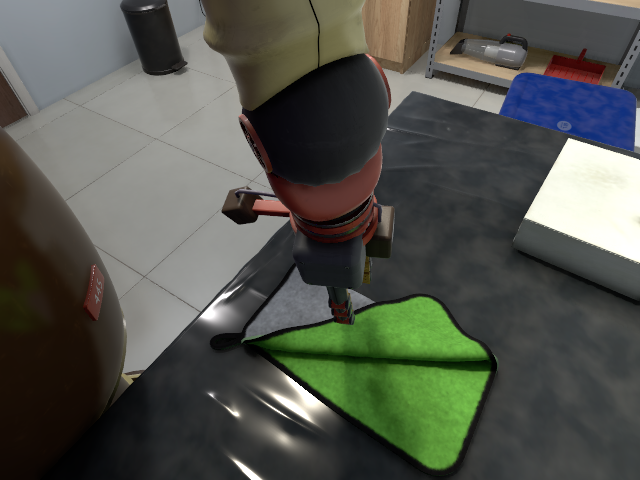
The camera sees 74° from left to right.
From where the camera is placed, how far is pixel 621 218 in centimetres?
57.8

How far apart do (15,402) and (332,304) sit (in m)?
0.292

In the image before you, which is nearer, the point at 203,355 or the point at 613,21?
the point at 203,355

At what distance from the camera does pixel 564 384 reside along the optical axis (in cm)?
49.4

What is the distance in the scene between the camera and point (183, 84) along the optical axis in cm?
240.9

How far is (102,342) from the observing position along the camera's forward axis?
481mm

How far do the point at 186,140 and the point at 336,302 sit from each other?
1.853m

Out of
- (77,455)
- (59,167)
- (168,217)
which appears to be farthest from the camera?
(59,167)

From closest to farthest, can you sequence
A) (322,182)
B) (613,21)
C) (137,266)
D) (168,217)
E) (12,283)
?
(322,182) < (12,283) < (137,266) < (168,217) < (613,21)

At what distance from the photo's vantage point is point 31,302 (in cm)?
36.8

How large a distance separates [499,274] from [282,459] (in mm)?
377

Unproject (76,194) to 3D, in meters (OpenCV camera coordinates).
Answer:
(-1.042, -0.195, 1.816)

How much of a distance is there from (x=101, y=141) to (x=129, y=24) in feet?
2.380

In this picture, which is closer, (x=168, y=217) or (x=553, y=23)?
(x=168, y=217)

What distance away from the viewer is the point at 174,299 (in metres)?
1.438

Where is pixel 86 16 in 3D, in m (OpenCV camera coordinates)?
(-1.260, -1.206, 2.289)

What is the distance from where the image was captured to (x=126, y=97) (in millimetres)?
2338

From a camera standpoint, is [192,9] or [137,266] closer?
[137,266]

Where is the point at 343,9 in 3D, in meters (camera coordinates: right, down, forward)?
(0.010, -0.096, 0.176)

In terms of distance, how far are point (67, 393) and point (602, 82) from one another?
2.484 m

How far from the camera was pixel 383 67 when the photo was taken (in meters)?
2.440

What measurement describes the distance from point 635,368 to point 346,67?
0.523 m

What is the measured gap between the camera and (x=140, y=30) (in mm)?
2296
